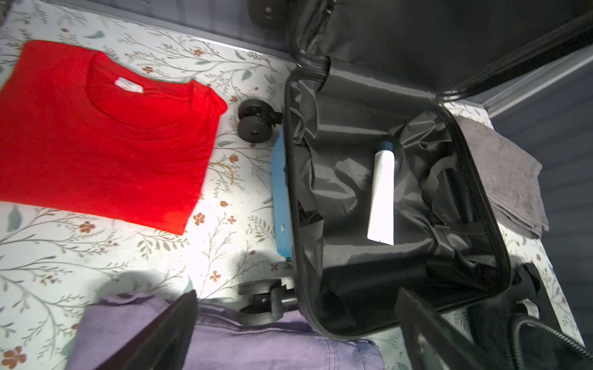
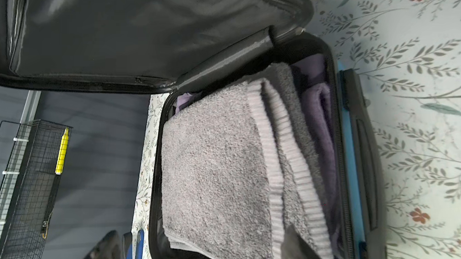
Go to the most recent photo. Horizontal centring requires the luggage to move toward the right.
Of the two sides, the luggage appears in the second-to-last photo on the right.
